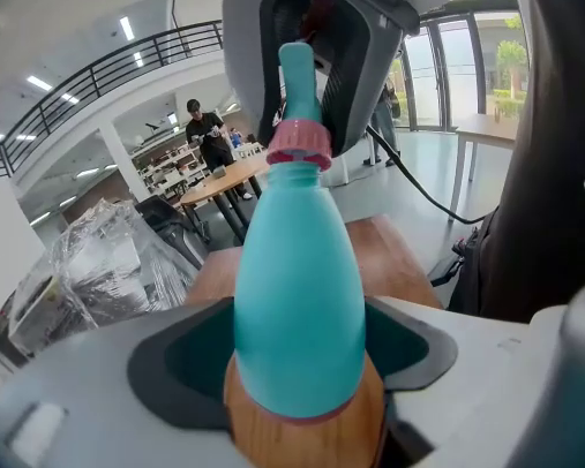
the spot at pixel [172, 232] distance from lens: 1.13 meters
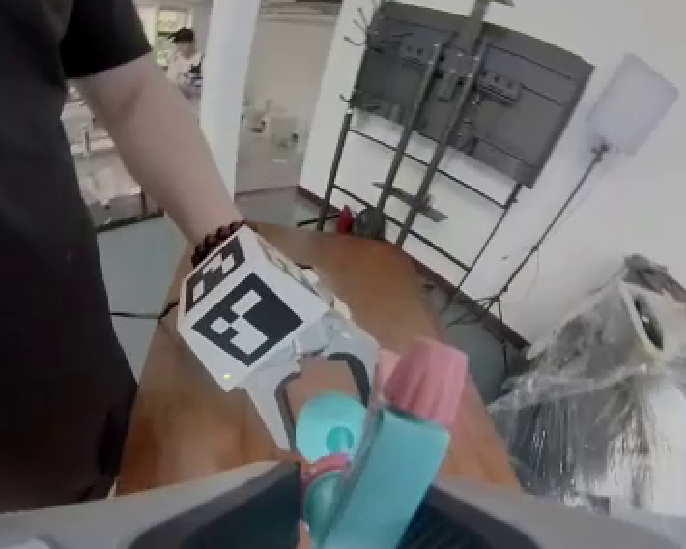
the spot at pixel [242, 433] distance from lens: 0.34 meters
